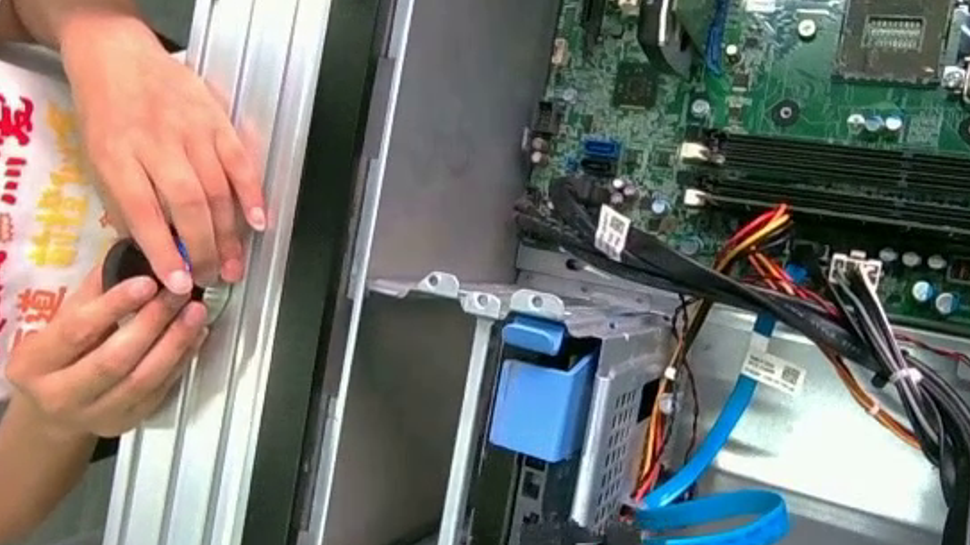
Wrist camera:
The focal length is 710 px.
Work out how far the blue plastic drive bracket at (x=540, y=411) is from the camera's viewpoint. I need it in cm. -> 21cm.
